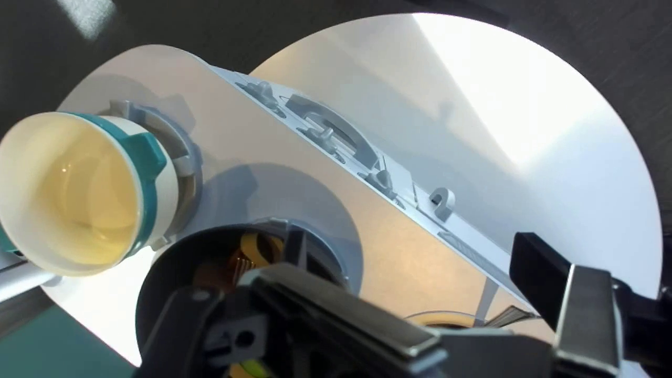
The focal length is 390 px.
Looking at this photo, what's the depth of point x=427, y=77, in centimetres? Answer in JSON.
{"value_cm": 73.6}
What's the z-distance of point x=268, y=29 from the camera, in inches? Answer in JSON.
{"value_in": 59.3}
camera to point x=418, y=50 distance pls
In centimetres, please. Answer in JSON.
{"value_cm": 73.0}
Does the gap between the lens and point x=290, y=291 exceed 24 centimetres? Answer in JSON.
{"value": false}
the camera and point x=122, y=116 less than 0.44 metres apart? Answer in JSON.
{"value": true}
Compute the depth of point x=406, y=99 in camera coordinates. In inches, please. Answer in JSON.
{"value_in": 29.5}
